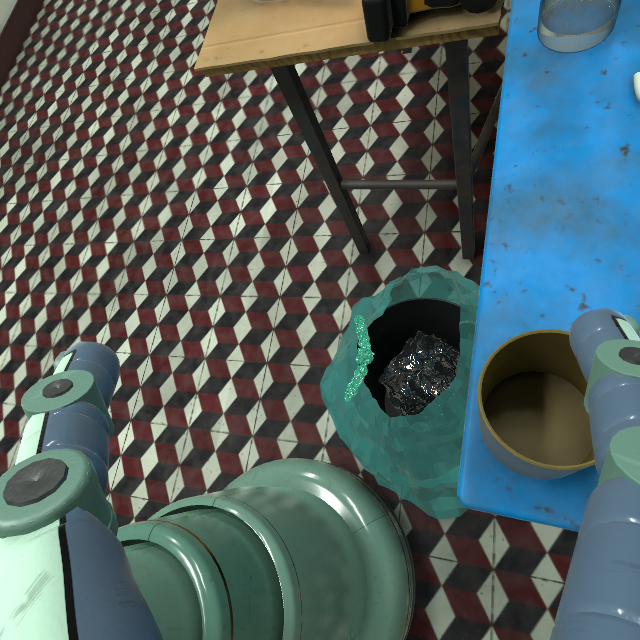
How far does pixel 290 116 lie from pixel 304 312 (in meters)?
0.747

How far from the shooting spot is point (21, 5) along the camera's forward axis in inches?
94.24

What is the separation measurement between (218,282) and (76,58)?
1571 millimetres

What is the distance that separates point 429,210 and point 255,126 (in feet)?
2.420

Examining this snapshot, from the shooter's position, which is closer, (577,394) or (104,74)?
(577,394)

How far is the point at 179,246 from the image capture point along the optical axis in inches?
61.25

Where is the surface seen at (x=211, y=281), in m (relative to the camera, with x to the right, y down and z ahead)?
(-0.339, -0.120, 1.460)

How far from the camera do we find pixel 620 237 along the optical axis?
37.2 centimetres

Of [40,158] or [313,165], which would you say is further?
[40,158]

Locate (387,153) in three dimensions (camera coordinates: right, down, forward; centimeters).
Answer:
(20.6, -50.9, 142.7)

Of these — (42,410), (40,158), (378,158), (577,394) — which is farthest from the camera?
(40,158)

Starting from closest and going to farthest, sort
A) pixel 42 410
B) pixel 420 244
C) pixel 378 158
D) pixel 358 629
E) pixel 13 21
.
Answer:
pixel 42 410, pixel 358 629, pixel 420 244, pixel 378 158, pixel 13 21

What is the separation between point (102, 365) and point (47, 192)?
2153 mm

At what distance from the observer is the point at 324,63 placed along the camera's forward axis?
1.657 metres

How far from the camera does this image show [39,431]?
0.069m

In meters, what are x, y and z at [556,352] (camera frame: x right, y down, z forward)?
(0.155, 0.021, 0.305)

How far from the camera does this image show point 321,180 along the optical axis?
4.820 ft

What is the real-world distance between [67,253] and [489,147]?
4.862ft

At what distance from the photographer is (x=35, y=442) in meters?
0.067

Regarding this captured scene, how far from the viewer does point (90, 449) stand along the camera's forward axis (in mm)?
68

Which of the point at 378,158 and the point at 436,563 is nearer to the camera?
the point at 436,563

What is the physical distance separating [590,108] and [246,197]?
1.240m

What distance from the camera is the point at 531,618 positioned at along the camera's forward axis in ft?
2.988
